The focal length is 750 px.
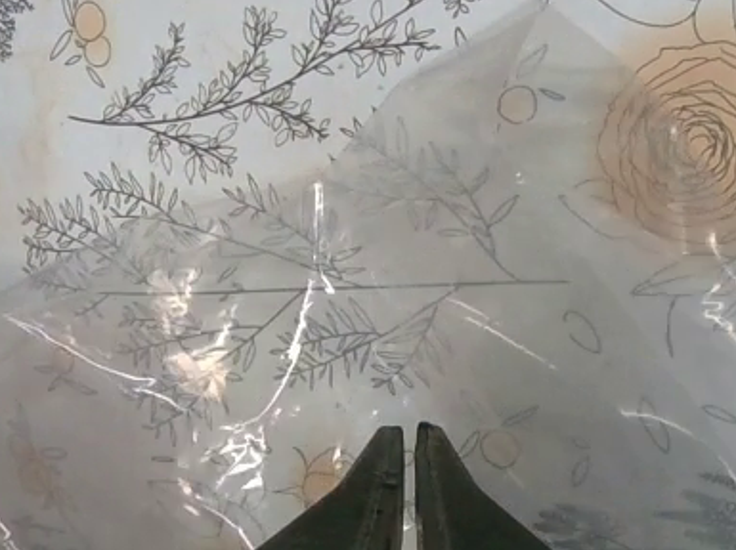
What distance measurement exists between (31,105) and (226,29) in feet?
0.217

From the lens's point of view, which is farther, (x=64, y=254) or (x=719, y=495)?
(x=64, y=254)

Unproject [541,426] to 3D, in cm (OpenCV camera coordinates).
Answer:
(3.9, 3.4, 16.3)

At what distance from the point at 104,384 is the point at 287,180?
8.4 cm

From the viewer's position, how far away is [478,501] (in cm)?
9.9

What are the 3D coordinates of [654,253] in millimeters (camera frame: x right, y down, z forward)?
(58, -4, 149)

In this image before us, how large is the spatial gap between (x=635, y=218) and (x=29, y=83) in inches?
6.45

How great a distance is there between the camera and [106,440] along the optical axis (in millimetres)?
218

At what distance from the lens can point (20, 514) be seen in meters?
0.235

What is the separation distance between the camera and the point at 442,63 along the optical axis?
164 mm

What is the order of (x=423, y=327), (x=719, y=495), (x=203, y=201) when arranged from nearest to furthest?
(x=719, y=495) → (x=423, y=327) → (x=203, y=201)

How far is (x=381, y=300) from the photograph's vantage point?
0.177 meters

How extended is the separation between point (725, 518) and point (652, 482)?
0.016 m

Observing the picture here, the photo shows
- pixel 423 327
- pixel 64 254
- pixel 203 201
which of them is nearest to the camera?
pixel 423 327

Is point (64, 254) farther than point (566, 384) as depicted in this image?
Yes

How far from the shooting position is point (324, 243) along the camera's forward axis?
0.181 meters

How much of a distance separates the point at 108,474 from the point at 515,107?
0.154 m

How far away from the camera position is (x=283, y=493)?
195 mm

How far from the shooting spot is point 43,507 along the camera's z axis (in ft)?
0.756

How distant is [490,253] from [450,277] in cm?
1.1

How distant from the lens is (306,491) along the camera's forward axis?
0.192 m

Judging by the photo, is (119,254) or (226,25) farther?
(119,254)

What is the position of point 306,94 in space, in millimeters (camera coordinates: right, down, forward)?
(-14, -41, 179)
